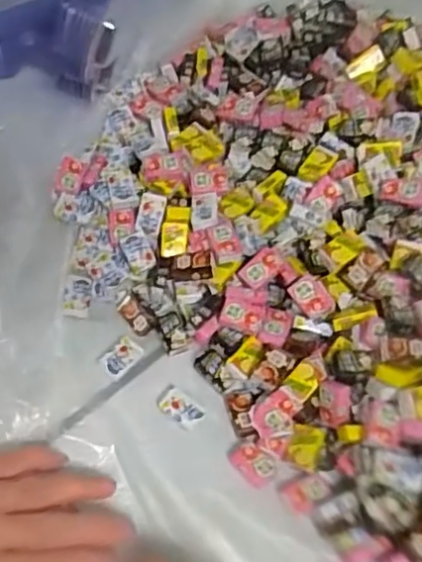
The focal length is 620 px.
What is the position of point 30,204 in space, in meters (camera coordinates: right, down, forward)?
(-0.126, -0.052, 0.426)

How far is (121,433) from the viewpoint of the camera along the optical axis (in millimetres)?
358

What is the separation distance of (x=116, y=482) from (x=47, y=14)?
0.329 m

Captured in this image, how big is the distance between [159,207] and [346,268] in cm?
12.6

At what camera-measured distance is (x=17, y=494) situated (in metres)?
0.316

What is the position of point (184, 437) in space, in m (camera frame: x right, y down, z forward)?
(-0.016, 0.095, 0.363)

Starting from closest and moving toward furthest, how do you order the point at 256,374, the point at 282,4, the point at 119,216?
the point at 256,374
the point at 119,216
the point at 282,4

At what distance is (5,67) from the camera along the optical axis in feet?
1.623

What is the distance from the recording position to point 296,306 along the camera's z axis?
405mm

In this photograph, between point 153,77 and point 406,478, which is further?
point 153,77

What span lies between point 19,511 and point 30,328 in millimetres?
120

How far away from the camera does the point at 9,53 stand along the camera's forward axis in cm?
48.2

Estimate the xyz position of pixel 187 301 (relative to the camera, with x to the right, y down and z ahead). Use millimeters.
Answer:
(-16, 14, 401)

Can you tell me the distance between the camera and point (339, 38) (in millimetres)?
503

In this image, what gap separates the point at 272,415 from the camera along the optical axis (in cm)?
36.2

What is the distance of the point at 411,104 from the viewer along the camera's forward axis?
1.524 ft

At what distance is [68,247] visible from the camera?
0.416 meters

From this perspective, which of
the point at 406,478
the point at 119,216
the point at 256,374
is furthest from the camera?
the point at 119,216

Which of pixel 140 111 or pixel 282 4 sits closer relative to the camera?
pixel 140 111

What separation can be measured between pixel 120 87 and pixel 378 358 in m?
0.276

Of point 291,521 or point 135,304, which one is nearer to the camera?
point 291,521

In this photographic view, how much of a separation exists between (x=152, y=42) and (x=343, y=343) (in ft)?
0.912

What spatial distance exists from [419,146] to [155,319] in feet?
0.708
